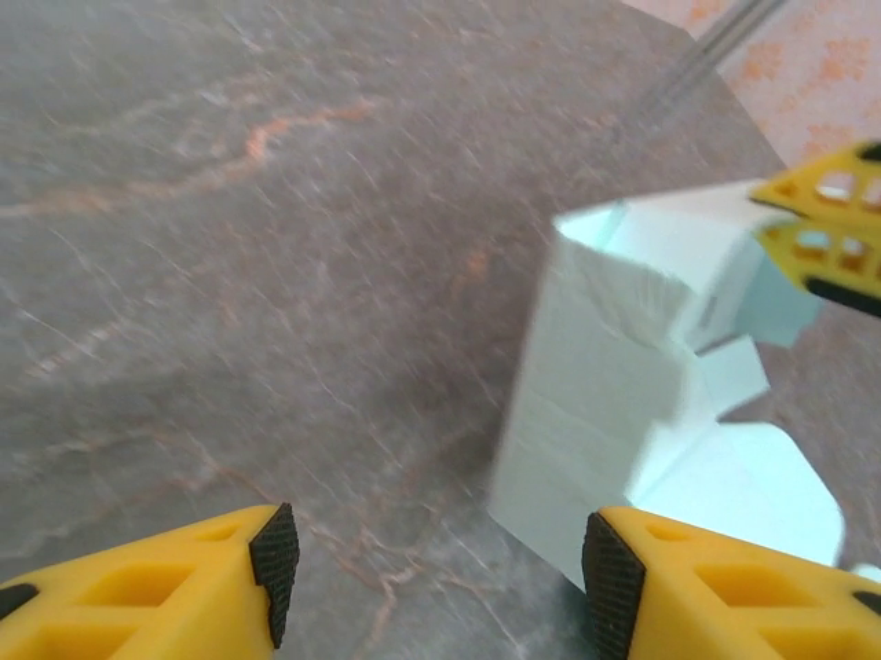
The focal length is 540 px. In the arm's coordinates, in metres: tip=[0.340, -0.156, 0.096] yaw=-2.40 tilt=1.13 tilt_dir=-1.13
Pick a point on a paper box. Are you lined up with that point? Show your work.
Paper box: at (592, 399)
Spot straight below the gripper: (286, 596)
Gap right in the image: about 0.051 m
Gap up in the image: about 0.041 m
Image right, in the arm's axes = (cos(yaw), sin(yaw)) = (cos(-2.40), sin(-2.40)) = (-0.737, -0.675)
Image up, in the arm's axes = (-sin(yaw), cos(yaw)) = (0.675, -0.737)
Move = gap right * image right + gap up * image up = 0.051 * (-0.737, -0.675) + 0.041 * (0.675, -0.737) = (-0.010, -0.065) m
Goal = tip + move = (0.340, -0.156) + (-0.010, -0.065) = (0.330, -0.221) m
Distance to move = sqrt((-0.010)^2 + (-0.065)^2) = 0.066 m
Lined up (within 0.02 m)? 0.066 >= 0.02, so no
